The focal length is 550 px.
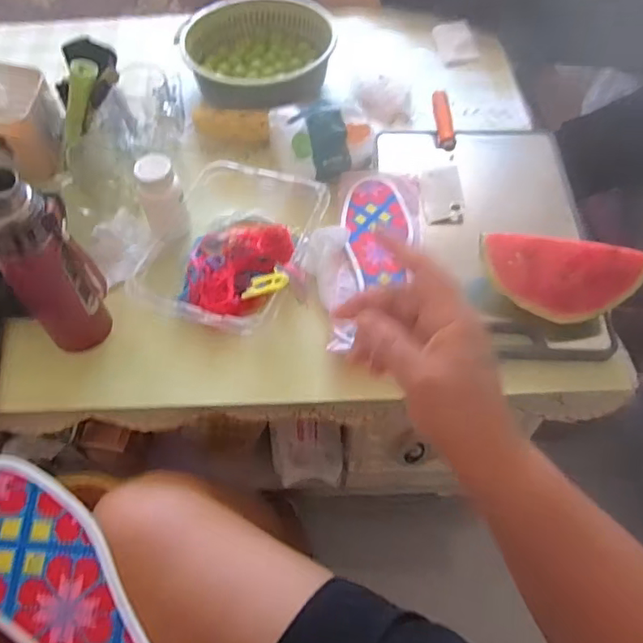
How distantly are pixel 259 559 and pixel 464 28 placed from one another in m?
0.860

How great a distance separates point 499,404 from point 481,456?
0.032 metres

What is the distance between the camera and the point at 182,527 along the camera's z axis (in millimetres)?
502

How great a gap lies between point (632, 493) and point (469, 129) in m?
0.705

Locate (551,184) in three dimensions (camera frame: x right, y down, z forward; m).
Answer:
(0.288, -0.172, 0.713)

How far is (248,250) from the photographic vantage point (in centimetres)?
64.4

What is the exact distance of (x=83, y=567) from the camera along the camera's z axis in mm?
376

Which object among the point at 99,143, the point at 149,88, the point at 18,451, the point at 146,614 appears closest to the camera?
the point at 146,614

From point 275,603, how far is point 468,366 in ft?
1.061

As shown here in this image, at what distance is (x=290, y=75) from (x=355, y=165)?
7.45 inches

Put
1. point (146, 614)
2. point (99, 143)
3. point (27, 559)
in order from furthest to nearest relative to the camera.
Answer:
1. point (99, 143)
2. point (146, 614)
3. point (27, 559)

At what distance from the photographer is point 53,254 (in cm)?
50.1

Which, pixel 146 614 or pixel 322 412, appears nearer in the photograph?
pixel 146 614

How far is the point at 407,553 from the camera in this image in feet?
2.466

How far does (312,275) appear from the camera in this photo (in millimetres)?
638

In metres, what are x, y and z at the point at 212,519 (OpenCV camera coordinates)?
(-0.105, 0.189, 0.521)

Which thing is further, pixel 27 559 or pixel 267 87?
pixel 267 87

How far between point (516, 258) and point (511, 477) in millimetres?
312

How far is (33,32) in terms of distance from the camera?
3.122 feet

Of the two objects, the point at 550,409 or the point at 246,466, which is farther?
the point at 246,466

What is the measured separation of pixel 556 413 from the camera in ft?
2.006

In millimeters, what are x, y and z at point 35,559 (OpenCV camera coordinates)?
(-200, 166, 375)

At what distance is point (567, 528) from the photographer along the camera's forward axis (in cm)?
34.2
